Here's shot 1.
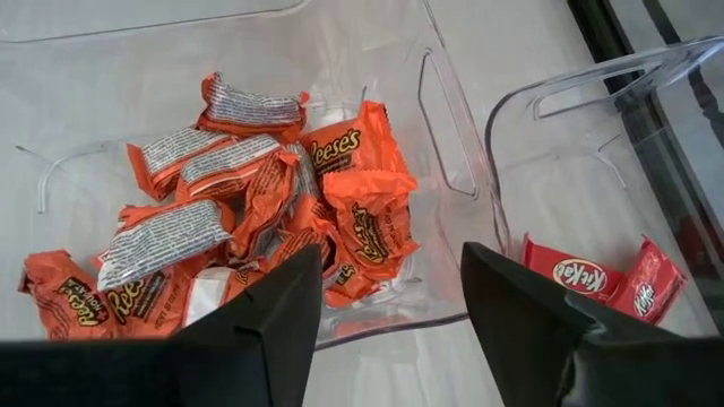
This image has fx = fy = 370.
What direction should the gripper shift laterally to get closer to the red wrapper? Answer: Right
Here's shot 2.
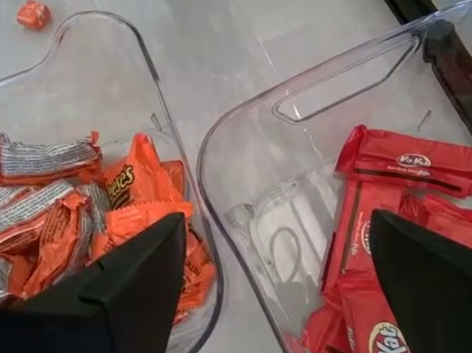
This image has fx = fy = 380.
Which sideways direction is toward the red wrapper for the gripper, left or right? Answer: Right
